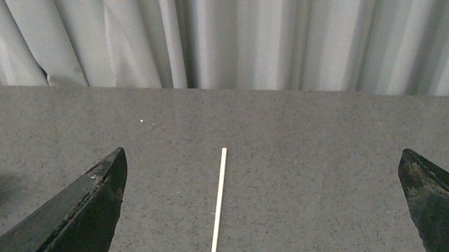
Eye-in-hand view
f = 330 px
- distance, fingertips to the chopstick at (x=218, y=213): 0.351 meters
